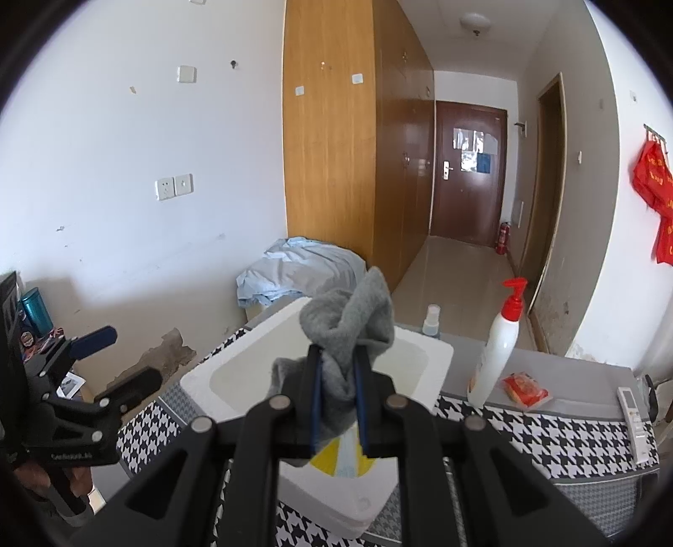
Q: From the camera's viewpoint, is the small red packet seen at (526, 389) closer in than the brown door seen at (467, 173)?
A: yes
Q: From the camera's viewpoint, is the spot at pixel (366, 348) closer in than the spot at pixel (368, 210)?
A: yes
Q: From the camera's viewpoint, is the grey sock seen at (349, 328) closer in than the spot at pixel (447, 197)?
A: yes
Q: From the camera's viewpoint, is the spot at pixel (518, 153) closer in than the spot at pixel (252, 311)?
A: no
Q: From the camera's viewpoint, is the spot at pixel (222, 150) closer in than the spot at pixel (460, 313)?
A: yes
